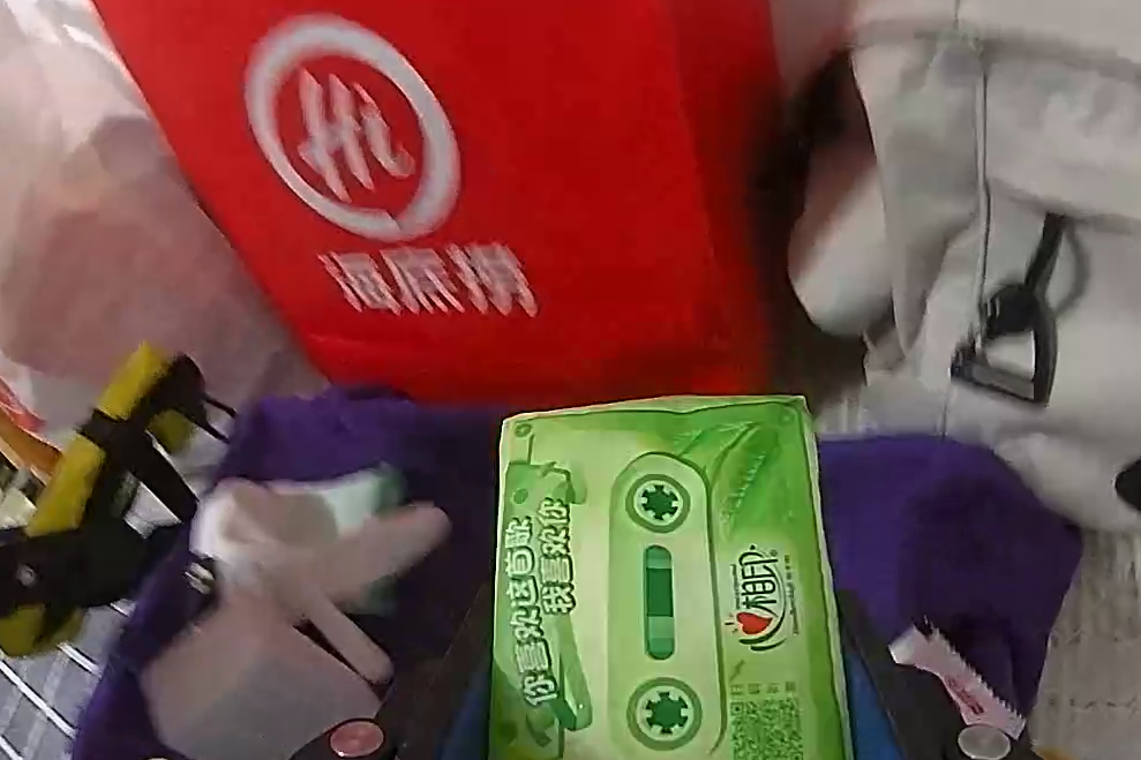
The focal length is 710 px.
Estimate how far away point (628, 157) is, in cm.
19.2
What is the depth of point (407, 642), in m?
0.251
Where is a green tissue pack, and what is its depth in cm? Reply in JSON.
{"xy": [665, 698], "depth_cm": 9.2}
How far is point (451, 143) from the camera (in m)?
0.198
